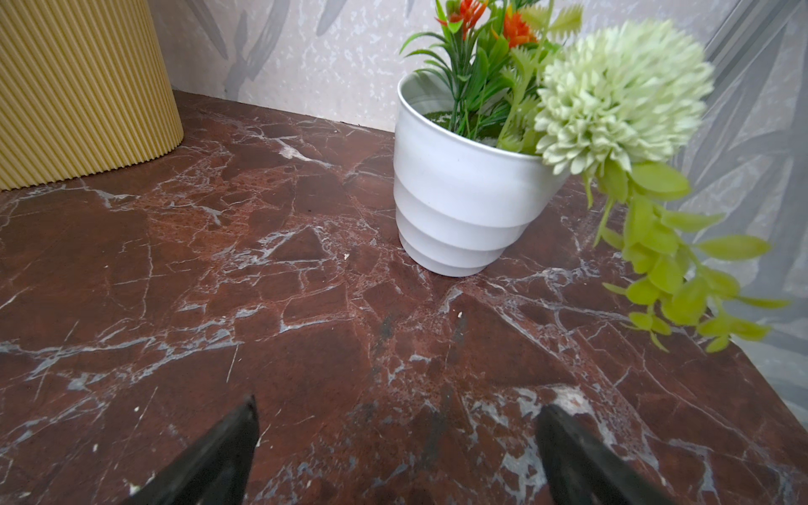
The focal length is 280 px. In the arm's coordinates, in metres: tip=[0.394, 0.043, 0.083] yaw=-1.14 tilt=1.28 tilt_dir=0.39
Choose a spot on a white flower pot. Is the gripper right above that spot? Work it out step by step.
White flower pot: pixel (458, 196)
Where the gripper would land: (369, 471)
Gap right in the picture ≈ 0.040 m
Gap up in the picture ≈ 0.111 m
Picture right, in the arm's axes = (cos(yaw), sin(yaw)) = (cos(-1.14), sin(-1.14)) = (0.418, -0.909)
Picture up, in the arm's axes = (-sin(yaw), cos(yaw)) = (0.909, 0.418)
Move = gap right × picture right + gap up × picture up = 0.040 × (0.418, -0.909) + 0.111 × (0.909, 0.418) = (0.118, 0.010) m
Target = tip + move = (0.394, 0.043) + (0.118, 0.010) = (0.512, 0.053) m
Length of the move = √(0.118² + 0.010²) = 0.118 m
Lined up (within 0.02 m)? 0.118 ≥ 0.02, so no
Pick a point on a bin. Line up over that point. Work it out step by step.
Bin: pixel (78, 86)
Where the gripper would land: (369, 471)
Gap right in the picture ≈ -0.249 m
Gap up in the picture ≈ 0.218 m
Picture right, in the arm's axes = (cos(yaw), sin(yaw)) = (cos(-1.14), sin(-1.14)) = (0.418, -0.909)
Picture up, in the arm's axes = (-sin(yaw), cos(yaw)) = (0.909, 0.418)
Move = gap right × picture right + gap up × picture up = -0.249 × (0.418, -0.909) + 0.218 × (0.909, 0.418) = (0.094, 0.317) m
Target = tip + move = (0.394, 0.043) + (0.094, 0.317) = (0.488, 0.360) m
Length of the move = √(0.094² + 0.317²) = 0.331 m
Lined up before the move (within 0.02 m)? 0.331 ≥ 0.02, so no
